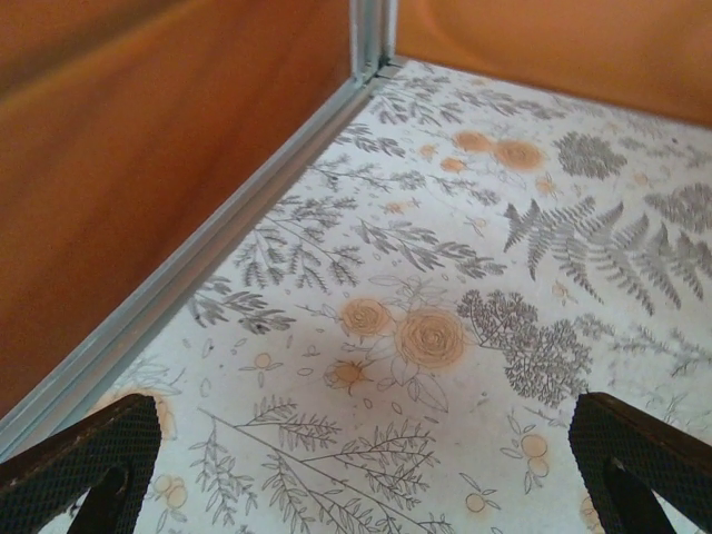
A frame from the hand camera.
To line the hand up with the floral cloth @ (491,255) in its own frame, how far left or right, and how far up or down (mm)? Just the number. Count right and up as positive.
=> [88, -53]
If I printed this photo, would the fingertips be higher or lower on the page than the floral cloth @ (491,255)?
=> lower
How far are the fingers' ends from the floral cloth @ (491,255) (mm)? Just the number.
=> 224
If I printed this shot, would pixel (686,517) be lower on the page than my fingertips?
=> yes
